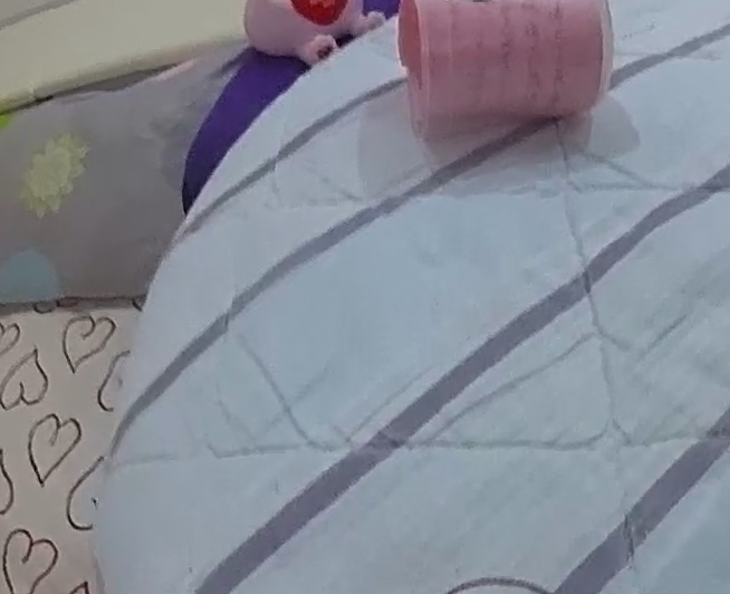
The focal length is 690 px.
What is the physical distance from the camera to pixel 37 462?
74.2 centimetres

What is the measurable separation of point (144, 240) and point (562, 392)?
2.414ft

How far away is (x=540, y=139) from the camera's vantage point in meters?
0.242

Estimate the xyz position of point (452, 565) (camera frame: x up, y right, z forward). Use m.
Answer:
(-0.059, 0.018, 0.144)

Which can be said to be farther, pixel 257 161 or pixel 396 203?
pixel 257 161

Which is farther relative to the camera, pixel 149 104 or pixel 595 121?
pixel 149 104

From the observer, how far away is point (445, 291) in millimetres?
199

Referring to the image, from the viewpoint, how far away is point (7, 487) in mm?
732

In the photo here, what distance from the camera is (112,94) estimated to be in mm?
934

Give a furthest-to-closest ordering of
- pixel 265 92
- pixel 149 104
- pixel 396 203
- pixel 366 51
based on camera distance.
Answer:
pixel 149 104 → pixel 265 92 → pixel 366 51 → pixel 396 203

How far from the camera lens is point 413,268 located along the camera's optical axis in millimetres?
208

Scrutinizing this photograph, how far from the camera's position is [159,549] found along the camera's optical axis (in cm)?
16.5

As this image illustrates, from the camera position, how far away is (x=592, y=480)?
0.151m

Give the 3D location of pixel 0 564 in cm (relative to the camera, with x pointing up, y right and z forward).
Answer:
(-27.0, -43.5, 66.8)

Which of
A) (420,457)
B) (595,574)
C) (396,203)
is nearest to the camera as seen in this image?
(595,574)

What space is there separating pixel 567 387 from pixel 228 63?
809 mm

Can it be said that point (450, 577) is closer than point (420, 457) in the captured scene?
Yes

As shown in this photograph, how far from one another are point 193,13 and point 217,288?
961 mm

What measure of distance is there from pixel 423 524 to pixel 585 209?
0.382ft

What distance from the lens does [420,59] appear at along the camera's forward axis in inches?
8.73

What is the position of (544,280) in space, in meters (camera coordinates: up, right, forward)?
(0.005, 0.052, 0.196)

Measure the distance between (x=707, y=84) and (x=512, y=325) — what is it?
15.6cm

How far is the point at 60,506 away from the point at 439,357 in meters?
0.660
